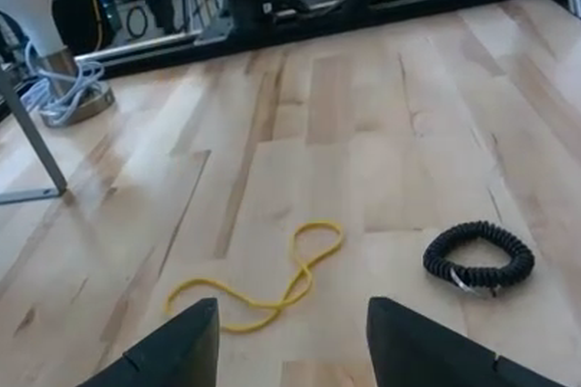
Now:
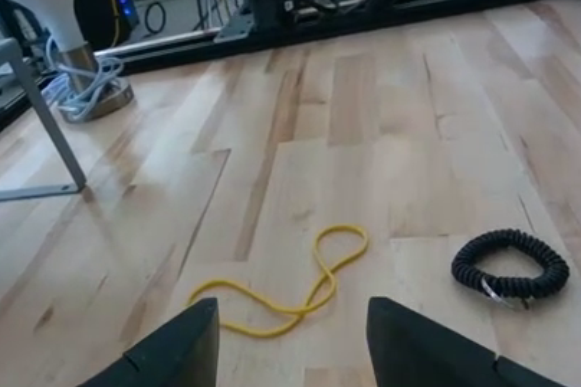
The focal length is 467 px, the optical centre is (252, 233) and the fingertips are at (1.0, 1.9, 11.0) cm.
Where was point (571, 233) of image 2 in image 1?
[537, 224]
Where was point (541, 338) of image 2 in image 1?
[508, 325]
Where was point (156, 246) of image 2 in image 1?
[136, 247]
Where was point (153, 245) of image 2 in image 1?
[134, 245]
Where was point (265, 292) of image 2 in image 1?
[243, 289]
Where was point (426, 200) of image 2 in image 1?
[399, 196]
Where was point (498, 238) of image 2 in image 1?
[467, 230]
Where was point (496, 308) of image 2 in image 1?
[465, 297]
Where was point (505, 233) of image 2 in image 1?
[474, 225]
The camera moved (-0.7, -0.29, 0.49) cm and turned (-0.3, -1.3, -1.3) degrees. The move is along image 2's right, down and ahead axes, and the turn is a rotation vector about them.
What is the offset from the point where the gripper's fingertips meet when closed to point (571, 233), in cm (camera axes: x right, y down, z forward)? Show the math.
In image 1: (537, 224)
Lens distortion: small
Corrected for the turn = (537, 224) rotated by (0.3, 1.3, 1.3) degrees = (552, 228)
Disparity in x = 552 − 571 = -19 px
Pixels from centre = 552 − 252 = 300 px
Depth = (focal length × move right − pixels from centre × move ahead) / disparity = (467 × (-0.7) − 300 × 0.49) / (-19) = (-326.9 − 147) / (-19) = -473.9 / (-19) = 24.9 cm
Right of the camera ≈ 17.2 cm
Down from the camera ≈ 0.0 cm
From the fingertips = (right, down, depth) − fingertips = (17.2, 0.0, 24.9) − (1.0, 1.9, 11.0) = (16.2, -1.9, 13.9) cm
Between the fingers? no
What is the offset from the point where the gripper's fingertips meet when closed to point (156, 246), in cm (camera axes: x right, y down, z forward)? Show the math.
In image 1: (136, 247)
Lens distortion: small
Corrected for the turn = (136, 247) rotated by (0.3, 1.3, 1.3) degrees = (147, 242)
Disparity in x = 147 − 156 = -9 px, too small to triangulate
Depth ≈ 33.5 cm
Right of the camera = (x − centre x) × depth / focal length = (156 − 252) × 33.5 / 467 = -6.9 cm
Down from the camera = (y − centre y) × depth / focal length = (246 − 233) × 33.5 / 467 = 0.9 cm
From the fingertips = (right, down, depth) − fingertips = (-6.9, 0.9, 33.5) − (1.0, 1.9, 11.0) = (-7.9, -1.0, 22.5) cm
Between the fingers? no
